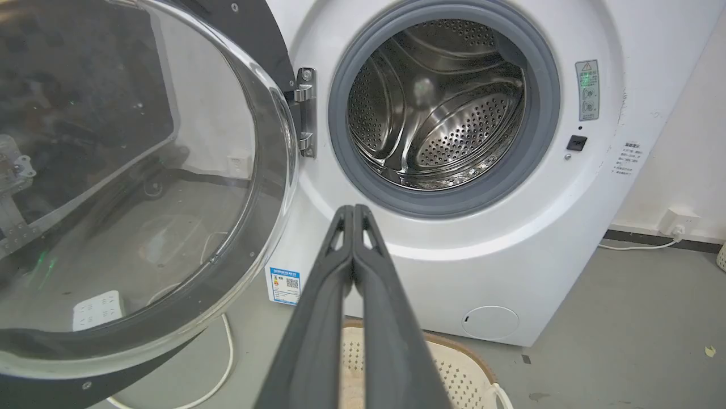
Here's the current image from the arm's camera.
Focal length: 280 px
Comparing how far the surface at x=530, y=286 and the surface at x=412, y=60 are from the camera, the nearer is the surface at x=530, y=286.
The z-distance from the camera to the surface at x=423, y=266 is 51.9 centimeters.
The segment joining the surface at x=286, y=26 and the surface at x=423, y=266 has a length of 44.9 centimeters.
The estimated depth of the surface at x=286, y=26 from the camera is 37.0 centimeters.
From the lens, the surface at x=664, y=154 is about 81.9 centimeters away.
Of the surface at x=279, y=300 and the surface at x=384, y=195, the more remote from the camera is the surface at x=279, y=300.
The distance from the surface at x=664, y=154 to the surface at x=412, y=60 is 87.6 centimeters.
